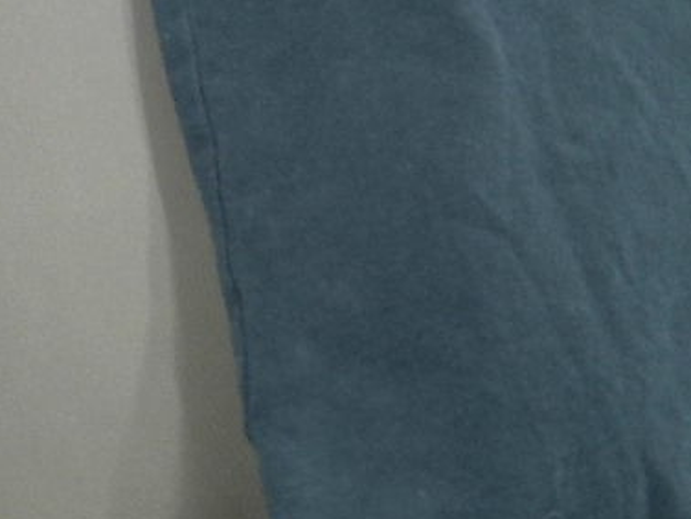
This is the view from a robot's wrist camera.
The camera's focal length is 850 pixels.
- How far does the surface at (228,451) lie from the point of view of this shot? Measure in mm. A rough figure will do. Leave out the unit.
= 173
- Need depth of the surface at (289,332) from the camera. Measure in mm. A rough figure will do. Leave out the unit.
= 179
- Estimate depth: the surface at (476,236). Measure in mm. A rough figure will do. Leave out the unit.
= 191
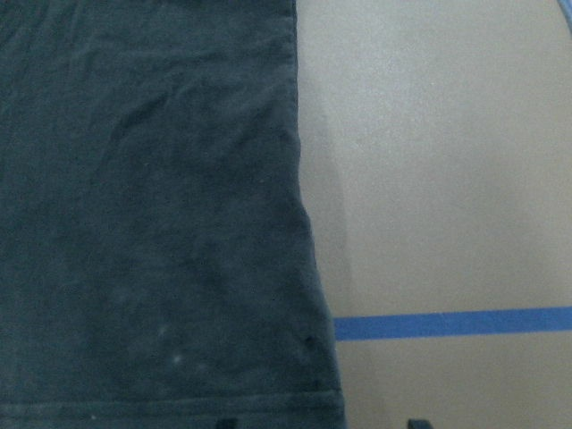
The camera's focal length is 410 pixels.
- How far does the surface at (443,143) lie from the point of view of this shot? Measure in mm. A rough figure will do. Leave out the unit.
= 211
- Need depth of the surface at (121,96) from the camera. Measure in mm. A rough figure will do. Leave out the unit.
= 232
- Estimate depth: the surface at (149,396). Measure in mm. A rough figure will do. Leave out the unit.
= 171
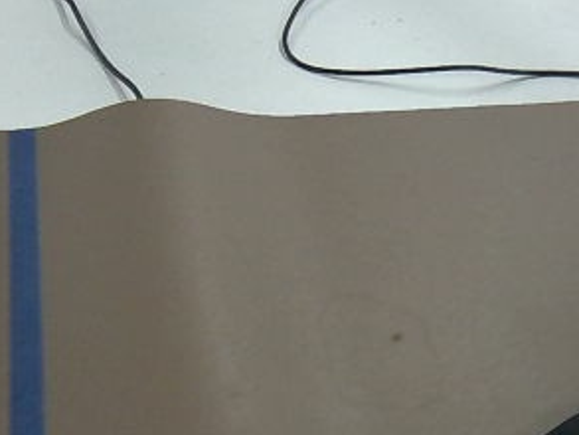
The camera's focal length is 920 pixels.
- How far does the surface at (208,341) lie from the point of view of this shot? Measure in mm. A rough figure will do. Leave out the unit.
= 302
- Need depth of the surface at (109,368) from the camera. Measure in mm. A rough figure will do. Leave out the unit.
= 290
- Estimate depth: the surface at (441,84). Measure in mm. A rough figure will do. Leave out the unit.
= 597
